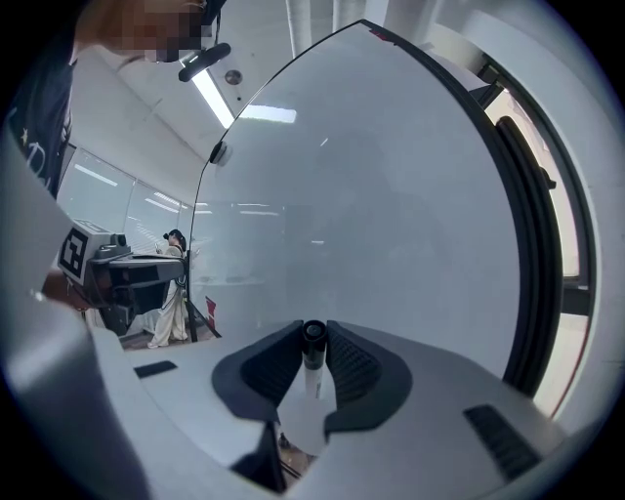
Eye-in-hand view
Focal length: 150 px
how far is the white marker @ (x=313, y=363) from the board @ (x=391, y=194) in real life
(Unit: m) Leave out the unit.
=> 0.161
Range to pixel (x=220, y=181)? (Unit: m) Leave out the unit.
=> 0.463
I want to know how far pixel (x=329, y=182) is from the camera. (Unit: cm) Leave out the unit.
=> 16.3
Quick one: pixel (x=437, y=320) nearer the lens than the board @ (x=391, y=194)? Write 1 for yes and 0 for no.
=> 1
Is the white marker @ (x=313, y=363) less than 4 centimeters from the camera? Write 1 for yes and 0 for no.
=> 0
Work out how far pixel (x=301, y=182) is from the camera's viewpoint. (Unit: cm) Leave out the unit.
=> 19.2
